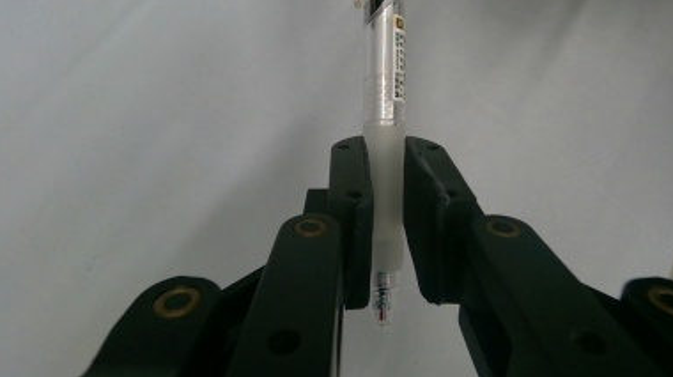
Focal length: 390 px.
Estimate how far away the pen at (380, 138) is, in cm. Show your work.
True span ≈ 1.0 cm
Endpoints: (366, 139), (405, 137)
Span in the image = √((405 - 366)² + (139 - 137)²) = 39 px
Distance = focal length · true span / span in the image = 390 · 1.0 / 39 = 10.0 cm
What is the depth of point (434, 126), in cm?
15.6
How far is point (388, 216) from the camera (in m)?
0.100
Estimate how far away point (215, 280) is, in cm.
12.8
